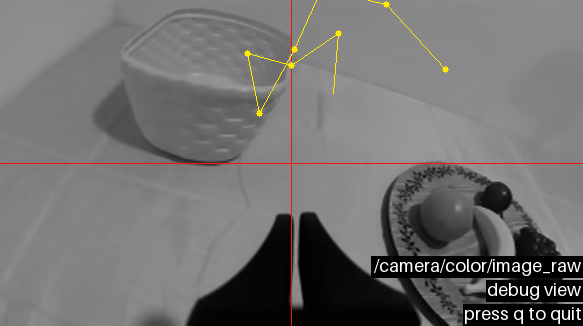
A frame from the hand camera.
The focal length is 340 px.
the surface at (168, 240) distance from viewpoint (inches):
11.9
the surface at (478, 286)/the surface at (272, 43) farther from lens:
surface at (272, 43)
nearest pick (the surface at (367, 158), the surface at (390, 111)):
surface at (367, 158)
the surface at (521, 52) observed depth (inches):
24.0
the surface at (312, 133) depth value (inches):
19.8
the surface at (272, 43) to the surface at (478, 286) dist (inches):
17.3
